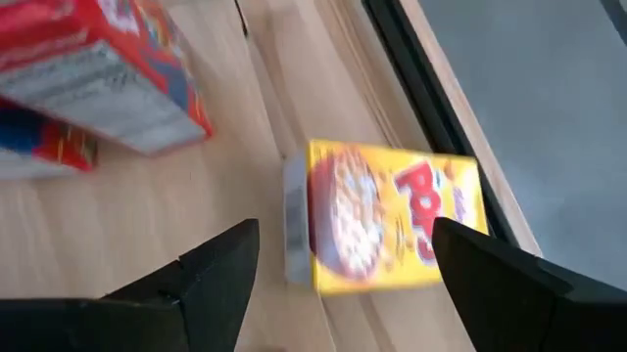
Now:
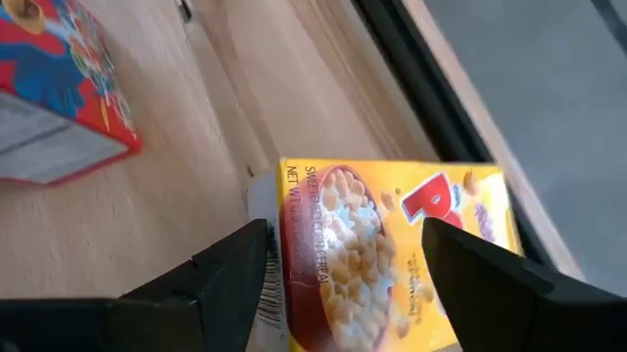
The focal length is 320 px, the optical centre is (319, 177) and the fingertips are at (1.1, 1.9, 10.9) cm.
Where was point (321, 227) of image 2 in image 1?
[335, 189]
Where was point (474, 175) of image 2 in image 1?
[453, 165]
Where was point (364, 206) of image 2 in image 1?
[366, 179]
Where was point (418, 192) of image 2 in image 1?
[406, 173]
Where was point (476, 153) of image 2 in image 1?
[460, 146]
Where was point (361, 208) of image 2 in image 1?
[363, 180]
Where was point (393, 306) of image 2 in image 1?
[383, 248]
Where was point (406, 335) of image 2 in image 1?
[391, 271]
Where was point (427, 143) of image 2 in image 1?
[421, 134]
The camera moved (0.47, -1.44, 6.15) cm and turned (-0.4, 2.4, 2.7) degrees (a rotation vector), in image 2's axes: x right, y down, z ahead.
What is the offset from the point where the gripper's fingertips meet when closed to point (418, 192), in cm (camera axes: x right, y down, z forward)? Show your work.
Same point in image 1: (406, 173)
Lens distortion: small
Corrected for the turn = (406, 173) rotated by (0.4, -2.4, -2.7) degrees = (391, 167)
Shift in x = 391 - 418 = -27 px
Pixels from centre = 391 - 319 = 72 px
Depth = (focal length × move right - pixels from centre × move ahead) / shift = (320 × 0.47 - 72 × 6.15) / (-27) = (150.4 - 442.8) / (-27) = -292.4 / (-27) = 10.8 cm
Right of the camera = (x - centre x) × depth / focal length = (418 - 319) × 10.8 / 320 = 3.3 cm
Down from the camera = (y - centre y) × depth / focal length = (192 - 177) × 10.8 / 320 = 0.5 cm
Offset = (right, down, depth) - fingertips = (3.3, 0.5, 10.8) - (1.1, 1.9, 10.9) = (2.2, -1.4, -0.1) cm
Is that point where the fingertips would close? maybe
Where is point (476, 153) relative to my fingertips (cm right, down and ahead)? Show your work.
Same point in image 1: (460, 146)
Lens distortion: small
Corrected for the turn = (460, 146) rotated by (0.4, -2.4, -2.7) degrees = (443, 138)
Shift in x = 443 - 476 = -33 px
Pixels from centre = 443 - 319 = 124 px
Depth = (focal length × move right - pixels from centre × move ahead) / shift = (320 × 0.47 - 124 × 6.15) / (-33) = (150.4 - 762.6) / (-33) = -612.2 / (-33) = 18.6 cm
Right of the camera = (x - centre x) × depth / focal length = (476 - 319) × 18.6 / 320 = 9.1 cm
Down from the camera = (y - centre y) × depth / focal length = (153 - 177) × 18.6 / 320 = -1.4 cm
Offset = (right, down, depth) - fingertips = (9.1, -1.4, 18.6) - (1.1, 1.9, 10.9) = (8.0, -3.3, 7.7) cm
Is that point where the fingertips would close? no
